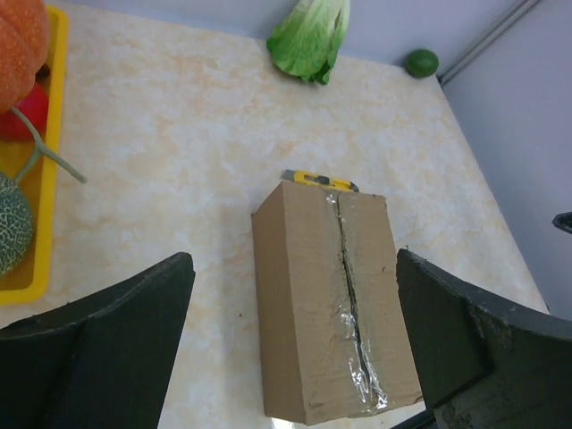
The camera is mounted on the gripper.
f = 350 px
> In image coordinates, is the yellow utility knife at 297,173 located right or left of the yellow tray at 24,283?
A: right
B: left
A: right
> In what sideways direction, relative to this photo, does the box at 336,357 have to be moved to line up with the gripper?
A: right
B: left
B: left
> If the box at 336,357 stays put, does the yellow utility knife at 297,173 need a nudge closer to the camera or farther from the camera to meet it?
A: closer
B: farther
A: closer
> To reach the yellow utility knife at 297,173 in this image, which way should the box at 336,357 go vertically?
A: down
B: up
B: up
> Hey, can you tell me whether the yellow utility knife at 297,173 is closer to the camera or farther from it than the yellow tray at 24,283?
A: farther
B: closer
A: farther
> In the displayed image, does the box at 336,357 lie down or up relative to the yellow tray at 24,283?
A: up
B: down
B: down
